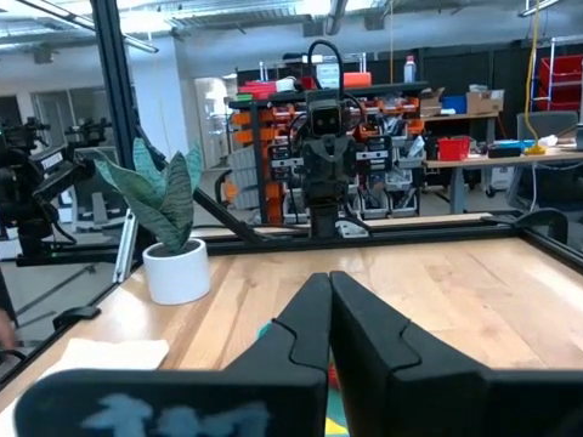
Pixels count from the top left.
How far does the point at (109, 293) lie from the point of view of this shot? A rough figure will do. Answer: 0.6 m.
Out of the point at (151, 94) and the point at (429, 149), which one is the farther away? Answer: The point at (151, 94).
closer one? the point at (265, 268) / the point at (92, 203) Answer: The point at (265, 268).
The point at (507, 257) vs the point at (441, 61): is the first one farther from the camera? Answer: No.
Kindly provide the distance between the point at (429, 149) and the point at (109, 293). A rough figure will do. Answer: 2.2 m.
